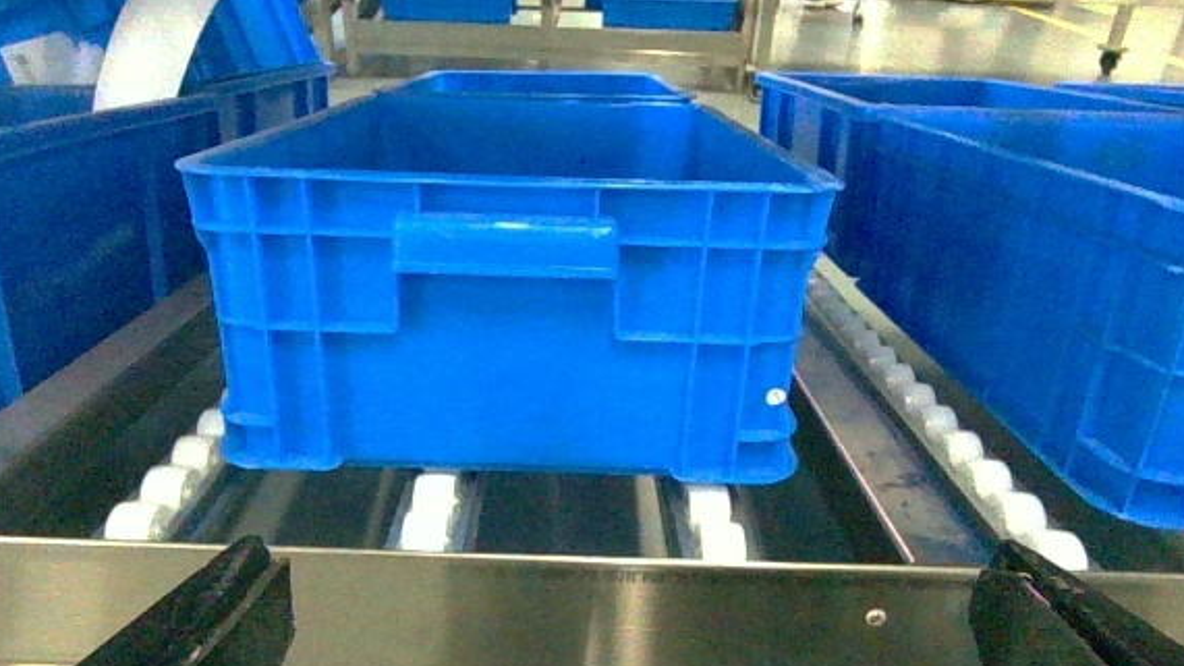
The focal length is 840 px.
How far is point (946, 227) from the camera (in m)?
0.613
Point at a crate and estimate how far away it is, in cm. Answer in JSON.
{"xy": [571, 297], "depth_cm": 40.5}
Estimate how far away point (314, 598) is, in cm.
36.2
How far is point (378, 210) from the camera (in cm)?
38.7
